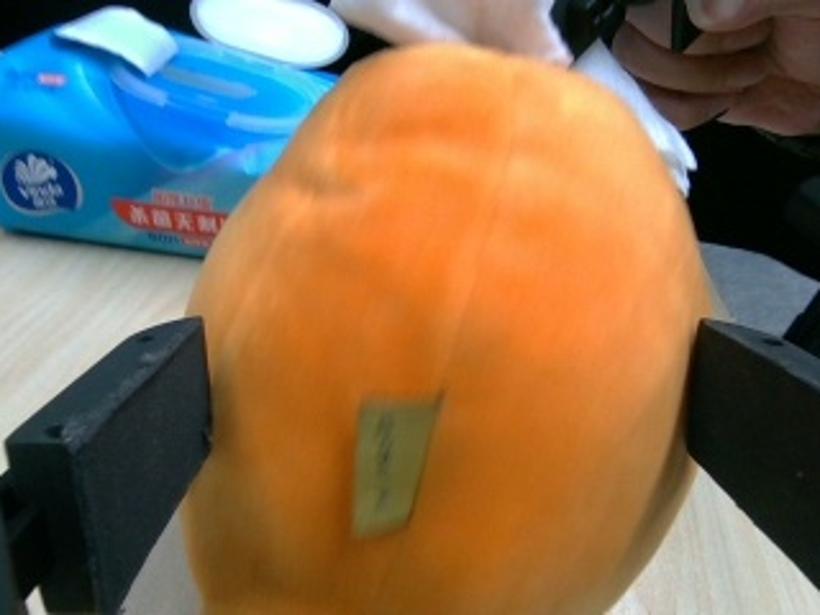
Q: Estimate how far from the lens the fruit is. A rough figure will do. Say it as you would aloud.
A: eight centimetres
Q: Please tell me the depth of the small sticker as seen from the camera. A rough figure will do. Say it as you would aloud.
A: eight centimetres
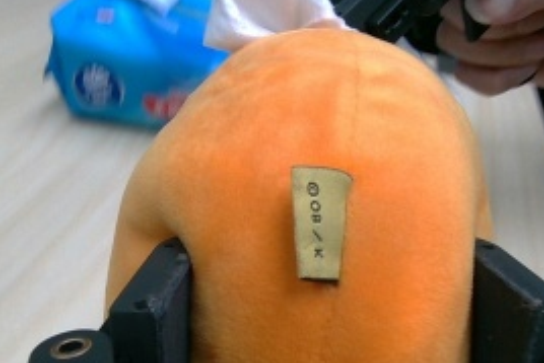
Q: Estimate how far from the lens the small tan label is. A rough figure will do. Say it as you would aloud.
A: eight centimetres
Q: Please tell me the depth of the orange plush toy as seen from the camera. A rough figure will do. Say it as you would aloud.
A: seven centimetres
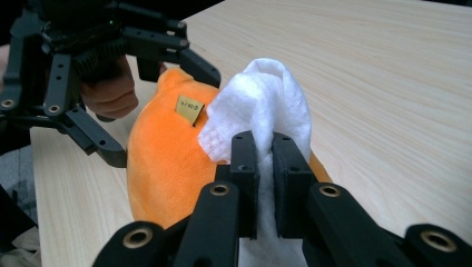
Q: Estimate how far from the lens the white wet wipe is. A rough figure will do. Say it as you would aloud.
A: ten centimetres
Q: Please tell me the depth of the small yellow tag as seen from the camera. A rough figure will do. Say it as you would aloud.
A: twelve centimetres
